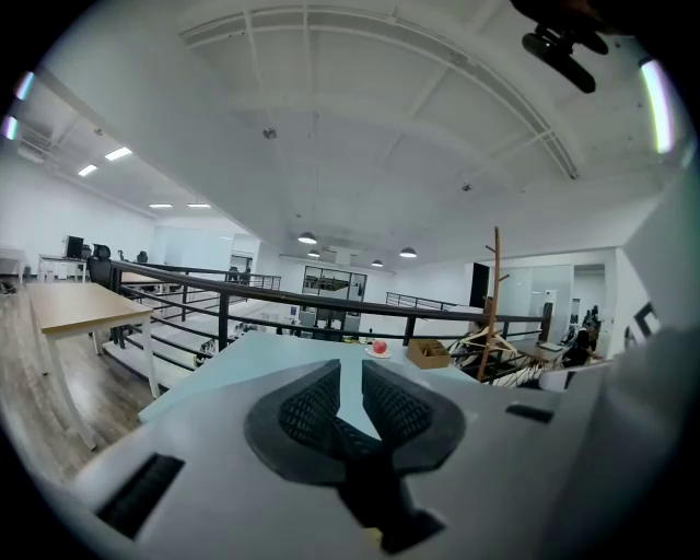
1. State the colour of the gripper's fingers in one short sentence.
The gripper's fingers are black.
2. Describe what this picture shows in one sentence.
A fisheye view past a black two-fingered gripper shows a pale table with a red round object and a brown box on it, beside a dark railing in a large white-walled workspace.
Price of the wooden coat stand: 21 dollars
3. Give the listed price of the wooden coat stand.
21 dollars
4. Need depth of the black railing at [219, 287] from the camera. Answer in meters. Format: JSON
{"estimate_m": 1.01}
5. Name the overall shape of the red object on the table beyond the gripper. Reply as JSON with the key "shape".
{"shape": "round"}
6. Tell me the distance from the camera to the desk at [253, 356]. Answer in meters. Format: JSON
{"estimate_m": 0.66}
